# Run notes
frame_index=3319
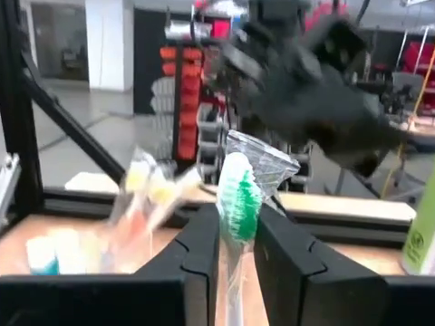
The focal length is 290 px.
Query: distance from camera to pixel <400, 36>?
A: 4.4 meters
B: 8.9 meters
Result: A
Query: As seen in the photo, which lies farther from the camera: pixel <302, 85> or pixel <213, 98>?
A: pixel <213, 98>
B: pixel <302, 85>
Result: A
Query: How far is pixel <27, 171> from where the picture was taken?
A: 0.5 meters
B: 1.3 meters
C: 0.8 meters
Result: A
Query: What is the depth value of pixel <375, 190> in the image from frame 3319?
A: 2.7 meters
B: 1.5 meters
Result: A
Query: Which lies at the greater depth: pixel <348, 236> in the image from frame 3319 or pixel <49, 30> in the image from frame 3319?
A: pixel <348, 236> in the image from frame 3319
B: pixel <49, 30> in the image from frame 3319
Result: B
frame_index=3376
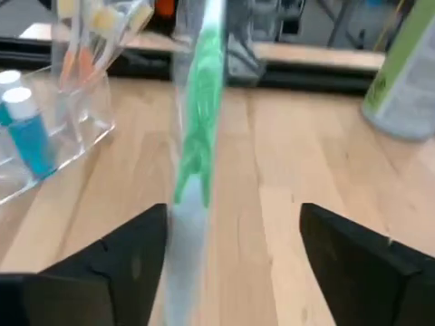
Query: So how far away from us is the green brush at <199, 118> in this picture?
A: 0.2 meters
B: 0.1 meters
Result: B
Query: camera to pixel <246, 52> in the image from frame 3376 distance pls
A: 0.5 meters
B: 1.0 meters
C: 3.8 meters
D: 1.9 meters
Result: A
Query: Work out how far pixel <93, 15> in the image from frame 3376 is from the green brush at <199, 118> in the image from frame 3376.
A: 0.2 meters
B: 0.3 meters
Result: A
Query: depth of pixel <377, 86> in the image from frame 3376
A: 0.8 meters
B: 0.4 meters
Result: B
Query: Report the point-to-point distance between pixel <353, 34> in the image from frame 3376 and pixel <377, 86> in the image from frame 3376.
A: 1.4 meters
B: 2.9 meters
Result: B
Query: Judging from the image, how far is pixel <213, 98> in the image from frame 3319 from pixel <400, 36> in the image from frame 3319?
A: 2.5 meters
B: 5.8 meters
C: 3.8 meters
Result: C
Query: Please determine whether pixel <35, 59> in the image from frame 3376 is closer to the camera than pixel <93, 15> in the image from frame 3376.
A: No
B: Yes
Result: A
